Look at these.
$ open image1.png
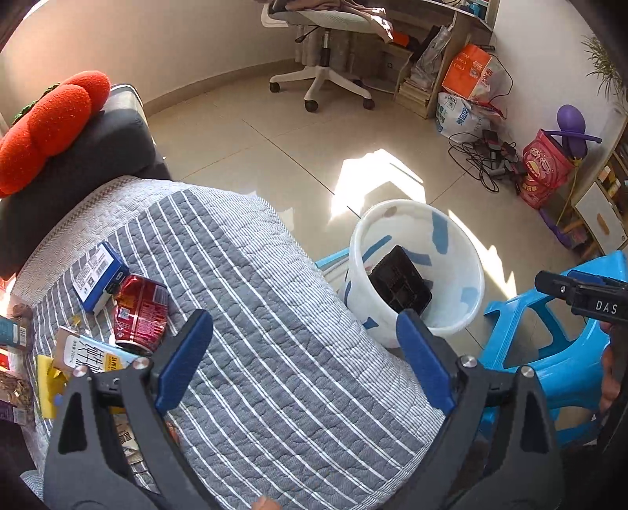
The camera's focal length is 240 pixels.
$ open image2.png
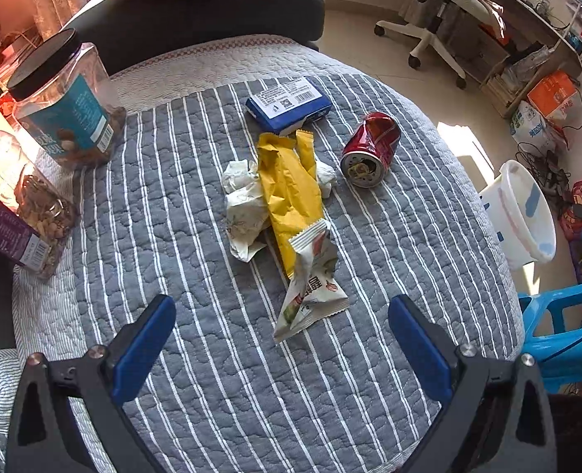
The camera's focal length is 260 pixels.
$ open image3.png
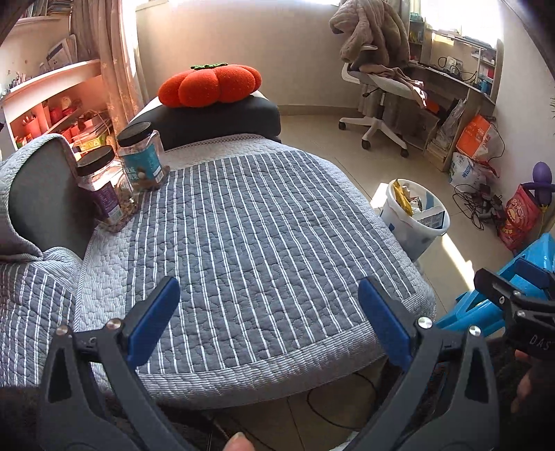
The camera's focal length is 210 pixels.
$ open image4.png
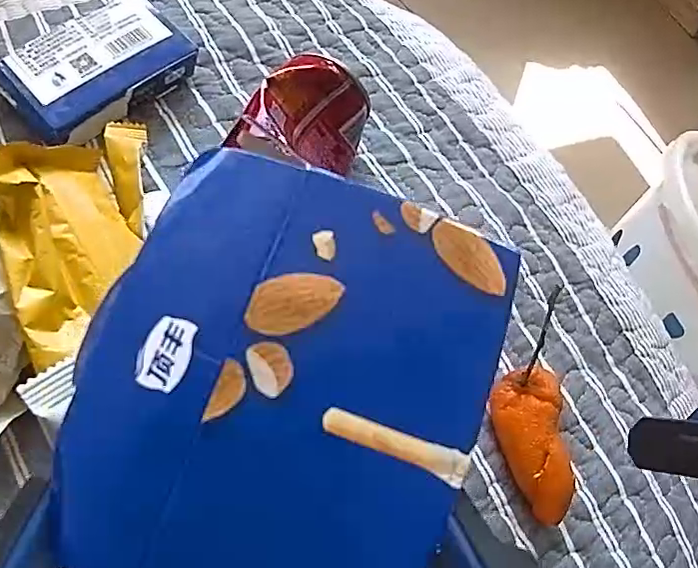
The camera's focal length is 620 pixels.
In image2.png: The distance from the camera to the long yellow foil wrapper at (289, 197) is 21.3cm.
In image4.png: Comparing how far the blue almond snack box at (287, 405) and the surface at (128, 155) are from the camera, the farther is the surface at (128, 155).
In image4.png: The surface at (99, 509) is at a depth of 8.9cm.
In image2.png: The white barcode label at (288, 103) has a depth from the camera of 26.9cm.
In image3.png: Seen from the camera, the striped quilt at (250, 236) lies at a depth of 38.9cm.
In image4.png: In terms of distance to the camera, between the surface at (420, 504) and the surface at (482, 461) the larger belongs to the surface at (482, 461).
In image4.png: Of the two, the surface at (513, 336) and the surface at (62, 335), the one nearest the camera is the surface at (62, 335).
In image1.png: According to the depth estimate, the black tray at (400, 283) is 35.9cm from the camera.
